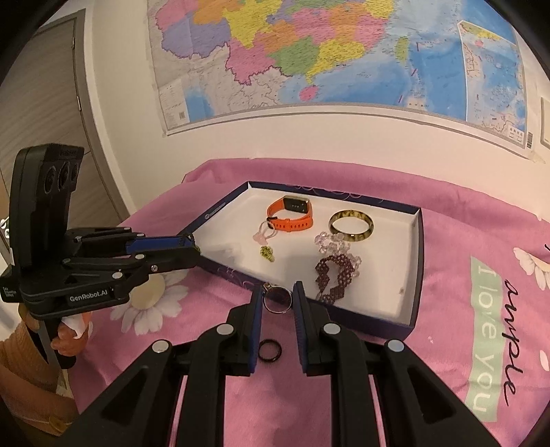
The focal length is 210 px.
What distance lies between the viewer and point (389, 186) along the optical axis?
0.315 m

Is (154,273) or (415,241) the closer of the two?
(154,273)

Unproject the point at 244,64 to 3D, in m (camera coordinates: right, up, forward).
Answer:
(-0.066, 0.358, 0.320)

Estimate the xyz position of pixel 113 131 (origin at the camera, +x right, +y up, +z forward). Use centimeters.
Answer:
(-90.6, 59.2, 79.6)

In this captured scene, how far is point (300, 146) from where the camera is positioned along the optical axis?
39.1 centimetres

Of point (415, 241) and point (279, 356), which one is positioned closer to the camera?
point (279, 356)

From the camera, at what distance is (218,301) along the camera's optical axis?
0.713 feet

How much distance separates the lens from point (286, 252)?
261 mm

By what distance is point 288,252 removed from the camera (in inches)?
10.20

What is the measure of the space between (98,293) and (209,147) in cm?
52.3

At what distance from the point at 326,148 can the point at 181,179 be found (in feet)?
1.777

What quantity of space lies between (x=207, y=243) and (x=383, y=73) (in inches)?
15.15

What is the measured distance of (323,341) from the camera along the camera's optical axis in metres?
0.074

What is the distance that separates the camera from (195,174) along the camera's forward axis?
55.6 cm

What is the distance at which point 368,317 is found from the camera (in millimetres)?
143

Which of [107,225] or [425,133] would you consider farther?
[107,225]

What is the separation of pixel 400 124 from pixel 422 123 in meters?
0.040
